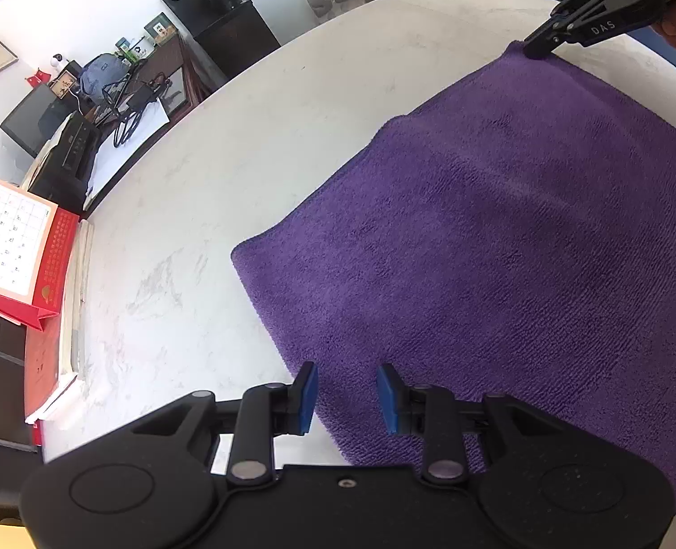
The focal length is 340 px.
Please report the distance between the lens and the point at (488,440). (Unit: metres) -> Seen from the camera, the point at (488,440) lies at a depth of 0.075 metres.
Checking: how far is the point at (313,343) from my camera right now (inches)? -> Measured from the camera, the point at (313,343) is 7.3 inches away.
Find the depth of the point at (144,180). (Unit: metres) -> From the viewpoint of this photo, the point at (144,180) is 0.387 metres away.
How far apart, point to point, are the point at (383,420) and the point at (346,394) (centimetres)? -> The direct distance between the point at (383,420) and the point at (346,394) works out to 2.4 centimetres.
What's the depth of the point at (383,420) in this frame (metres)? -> Measured from the camera, the point at (383,420) is 0.153 metres away.
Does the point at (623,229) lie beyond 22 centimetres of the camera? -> no
